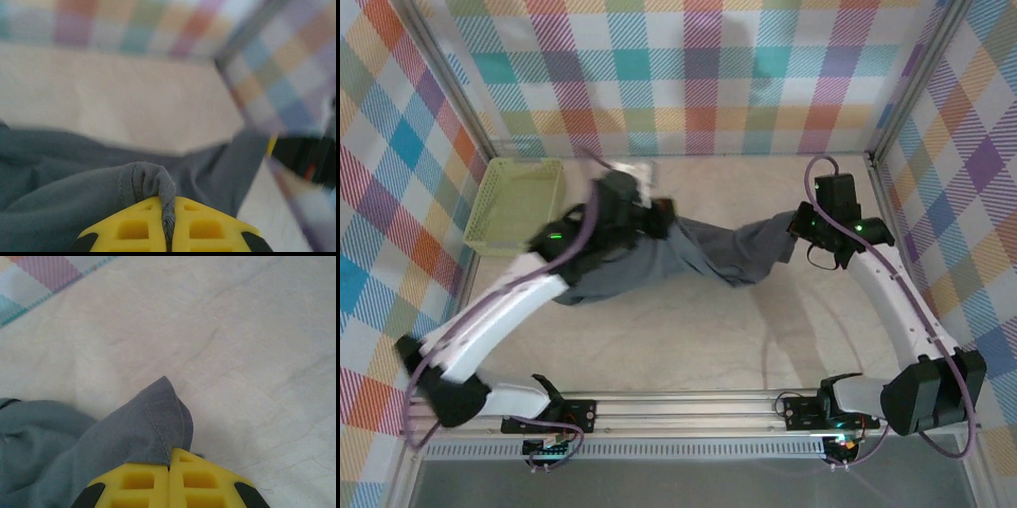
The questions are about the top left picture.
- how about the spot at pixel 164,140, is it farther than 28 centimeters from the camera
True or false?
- true
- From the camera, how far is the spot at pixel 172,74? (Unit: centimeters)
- Approximately 68.3 centimeters.
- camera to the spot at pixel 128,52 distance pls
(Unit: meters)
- Close to 0.657 meters.
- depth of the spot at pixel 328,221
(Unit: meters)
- I'd estimate 0.616 meters.
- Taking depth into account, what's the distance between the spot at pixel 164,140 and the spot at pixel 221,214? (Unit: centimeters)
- That's roughly 46.8 centimeters.
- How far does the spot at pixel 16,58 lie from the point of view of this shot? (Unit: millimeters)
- Estimated at 460 millimeters.
